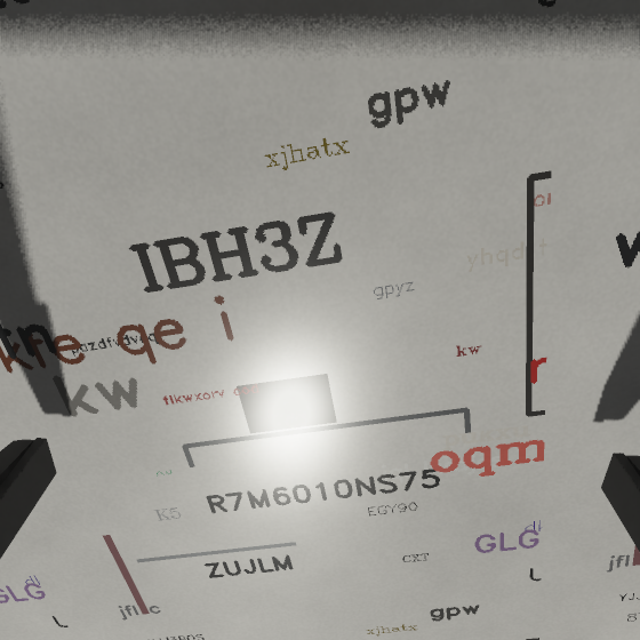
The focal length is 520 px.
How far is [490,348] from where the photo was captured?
0.312ft

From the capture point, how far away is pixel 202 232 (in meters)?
0.09

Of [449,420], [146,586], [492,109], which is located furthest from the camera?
[146,586]

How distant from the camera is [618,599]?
0.13m

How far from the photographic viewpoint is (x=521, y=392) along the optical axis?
99mm

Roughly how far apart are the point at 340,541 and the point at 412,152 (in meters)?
0.09

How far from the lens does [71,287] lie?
0.298 ft

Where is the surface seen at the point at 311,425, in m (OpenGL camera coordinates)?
(-0.002, -0.021, -0.104)

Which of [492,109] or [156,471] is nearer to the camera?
[492,109]

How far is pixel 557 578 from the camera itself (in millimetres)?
123

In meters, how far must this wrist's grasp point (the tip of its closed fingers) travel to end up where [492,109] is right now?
0.07

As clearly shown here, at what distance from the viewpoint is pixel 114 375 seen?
0.10 metres

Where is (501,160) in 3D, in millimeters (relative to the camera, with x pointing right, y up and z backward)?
(28, 24, -80)

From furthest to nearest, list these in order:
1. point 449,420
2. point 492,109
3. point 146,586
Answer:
point 146,586
point 449,420
point 492,109

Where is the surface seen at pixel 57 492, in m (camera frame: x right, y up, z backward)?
(-0.057, -0.037, -0.113)

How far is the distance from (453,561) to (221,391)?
6.8cm

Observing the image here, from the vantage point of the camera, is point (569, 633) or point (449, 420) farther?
point (569, 633)

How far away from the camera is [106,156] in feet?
0.27

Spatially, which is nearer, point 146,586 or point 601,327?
point 601,327

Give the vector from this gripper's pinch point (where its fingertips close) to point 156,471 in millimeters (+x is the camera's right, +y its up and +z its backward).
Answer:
(-36, -6, -14)

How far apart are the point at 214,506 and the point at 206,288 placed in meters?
0.05

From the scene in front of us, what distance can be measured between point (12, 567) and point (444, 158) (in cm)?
13.2

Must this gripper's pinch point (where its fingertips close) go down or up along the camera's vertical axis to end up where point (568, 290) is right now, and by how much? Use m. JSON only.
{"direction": "up", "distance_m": 0.031}

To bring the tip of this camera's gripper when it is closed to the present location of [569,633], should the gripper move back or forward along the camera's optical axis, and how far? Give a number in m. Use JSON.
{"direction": "forward", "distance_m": 0.036}

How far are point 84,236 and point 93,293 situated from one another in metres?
0.01

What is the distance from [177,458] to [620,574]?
105 millimetres

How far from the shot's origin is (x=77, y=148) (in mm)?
80
